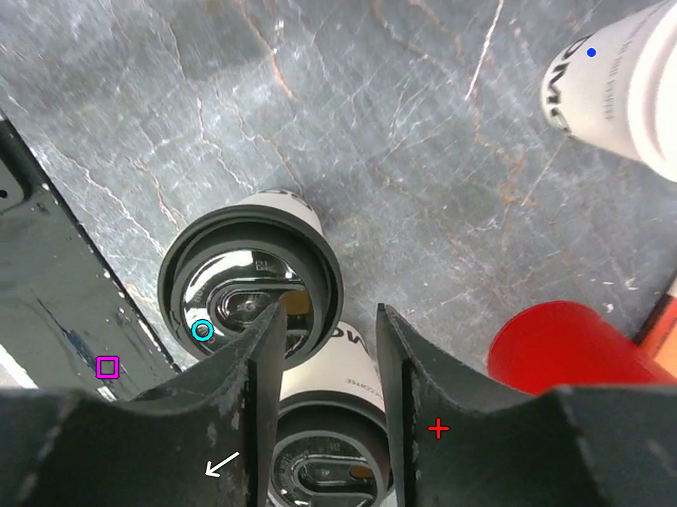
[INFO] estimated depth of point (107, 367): 35cm
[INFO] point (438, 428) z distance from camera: 6cm
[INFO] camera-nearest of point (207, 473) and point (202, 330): point (207, 473)
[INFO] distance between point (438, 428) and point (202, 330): 15cm
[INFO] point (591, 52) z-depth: 22cm
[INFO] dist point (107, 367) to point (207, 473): 34cm
